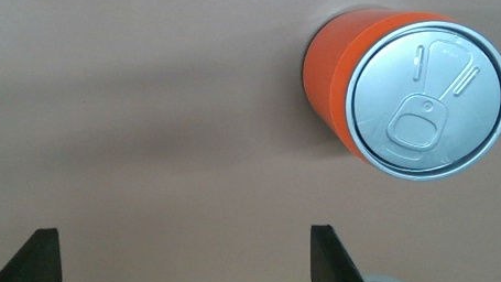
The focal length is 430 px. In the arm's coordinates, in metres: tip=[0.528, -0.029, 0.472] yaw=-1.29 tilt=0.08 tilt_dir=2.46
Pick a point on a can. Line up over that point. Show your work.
Can: pixel (411, 87)
Spot straight below the gripper: (224, 66)
Gap right in the picture ≈ 0.195 m
Gap up in the picture ≈ 0.005 m, after correcting for the viewing angle (in raw pixels, the point is below the landing spot)
Picture right, in the arm's axes = (cos(yaw), sin(yaw)) = (cos(-1.29), sin(-1.29)) = (0.277, -0.961)
Picture up, in the arm's axes = (-sin(yaw), cos(yaw)) = (0.961, 0.277)
Move = gap right · picture right + gap up · picture up = 0.195 · (0.277, -0.961) + 0.005 · (0.961, 0.277) = (0.059, -0.186) m
Target = tip + move = (0.528, -0.029) + (0.059, -0.186) = (0.587, -0.215) m
Length of the move = √(0.059² + (-0.186)²) = 0.195 m
Lined up to begin with (within 0.02 m)? 0.195 ≥ 0.02, so no
